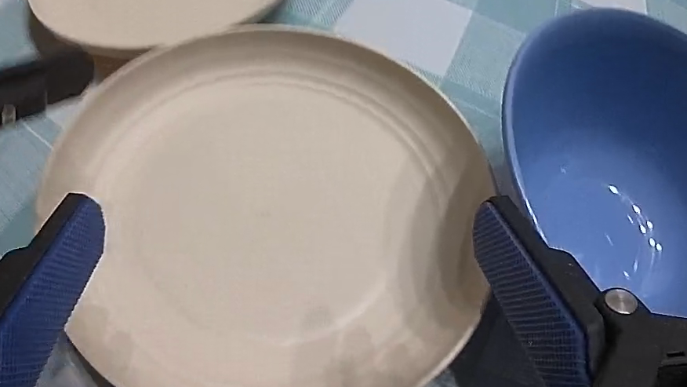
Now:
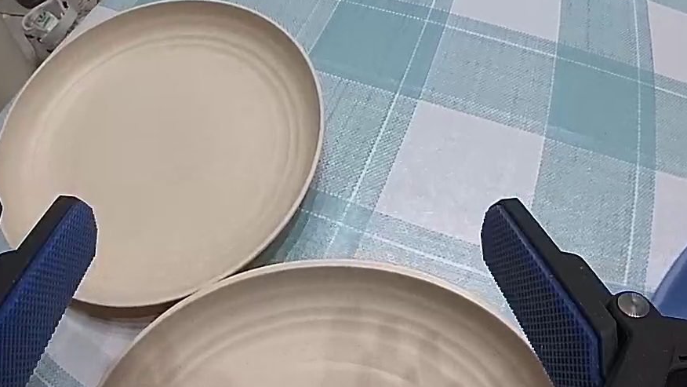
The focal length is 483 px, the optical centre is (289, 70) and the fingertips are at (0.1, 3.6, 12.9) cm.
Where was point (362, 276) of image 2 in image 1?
[322, 43]
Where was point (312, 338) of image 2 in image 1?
[276, 97]
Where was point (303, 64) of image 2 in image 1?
out of view
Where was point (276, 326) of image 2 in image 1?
[248, 83]
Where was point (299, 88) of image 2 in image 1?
out of view
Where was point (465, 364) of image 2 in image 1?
[400, 130]
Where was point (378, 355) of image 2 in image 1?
[326, 117]
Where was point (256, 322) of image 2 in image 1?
[233, 77]
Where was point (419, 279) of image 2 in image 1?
[366, 48]
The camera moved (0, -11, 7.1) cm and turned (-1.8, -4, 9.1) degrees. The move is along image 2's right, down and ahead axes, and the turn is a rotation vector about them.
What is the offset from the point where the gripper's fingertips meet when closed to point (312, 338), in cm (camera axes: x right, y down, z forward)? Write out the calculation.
In image 1: (276, 97)
Lens distortion: too large to triangulate
Estimated depth ≈ 18.5 cm
Right of the camera ≈ 1.0 cm
Down from the camera ≈ 11.6 cm
Offset = (right, down, depth) − fingertips = (1.0, 11.6, 18.5) − (0.1, 3.6, 12.9) = (0.9, 8.0, 5.6) cm
Between the fingers? no
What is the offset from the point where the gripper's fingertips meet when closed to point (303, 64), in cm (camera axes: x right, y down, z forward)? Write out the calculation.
In image 1: out of view, so can't triangulate
Estimated depth ≈ 26.4 cm
Right of the camera = (x − centre x) × depth ÷ focal length = (303 − 289) × 26.4 ÷ 483 = 0.8 cm
Down from the camera = (y − centre y) × depth ÷ focal length = (64 − 70) × 26.4 ÷ 483 = -0.3 cm
Offset = (right, down, depth) − fingertips = (0.8, -0.3, 26.4) − (0.1, 3.6, 12.9) = (0.7, -3.9, 13.5) cm
Between the fingers? no
